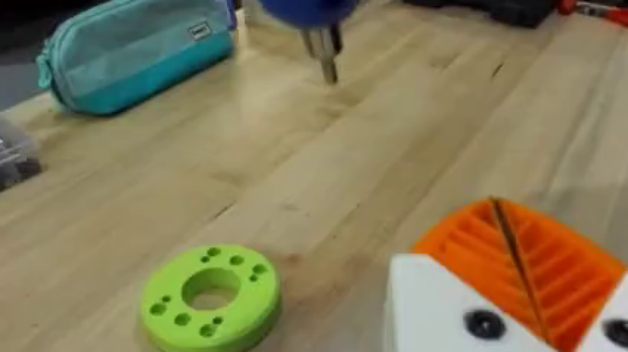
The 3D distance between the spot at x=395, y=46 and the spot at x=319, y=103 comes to 19.1 centimetres.
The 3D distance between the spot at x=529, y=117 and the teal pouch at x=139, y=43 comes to 44.1 centimetres.
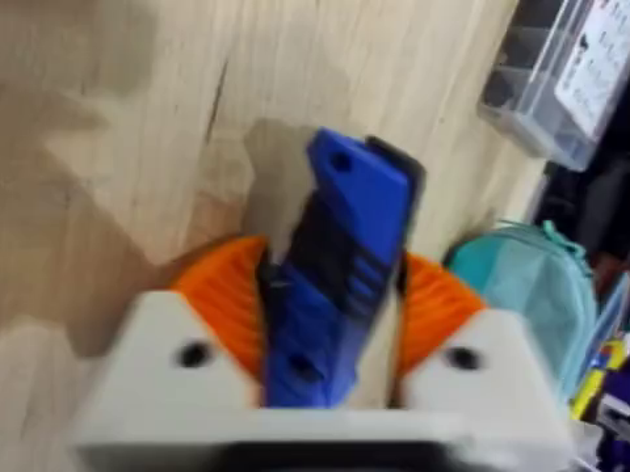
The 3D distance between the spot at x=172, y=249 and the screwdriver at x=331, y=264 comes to 6.2 centimetres.
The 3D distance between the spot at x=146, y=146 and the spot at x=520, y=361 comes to 13.7 centimetres.
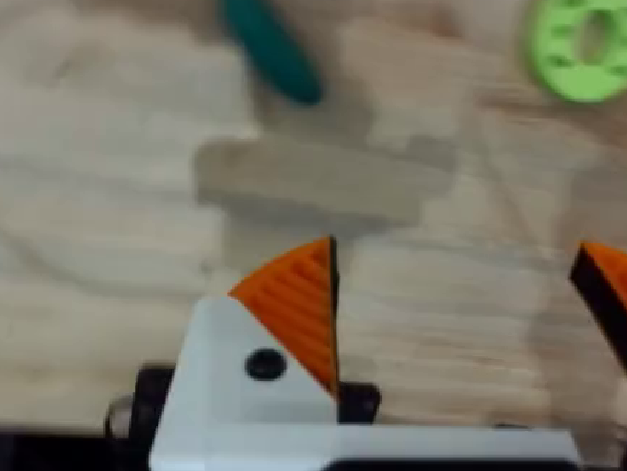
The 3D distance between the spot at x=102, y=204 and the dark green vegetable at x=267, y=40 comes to 15.8 centimetres.
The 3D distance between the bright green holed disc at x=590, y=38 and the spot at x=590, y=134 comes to 7.3 centimetres.
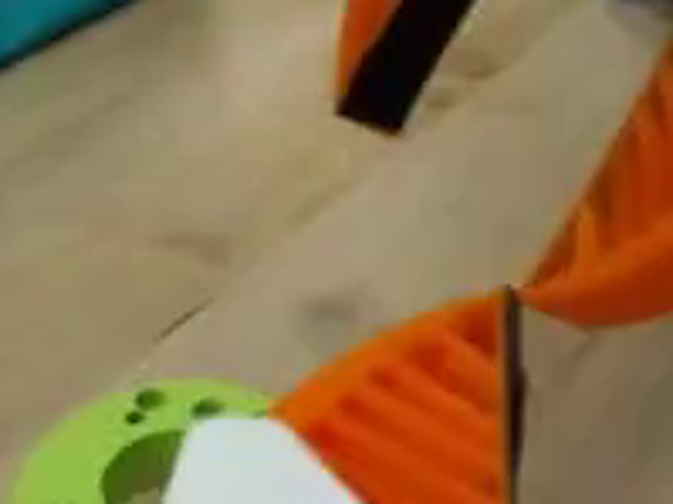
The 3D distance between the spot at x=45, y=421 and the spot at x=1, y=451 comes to 1.8 centimetres.
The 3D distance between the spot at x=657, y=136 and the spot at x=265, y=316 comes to 26.0 centimetres.
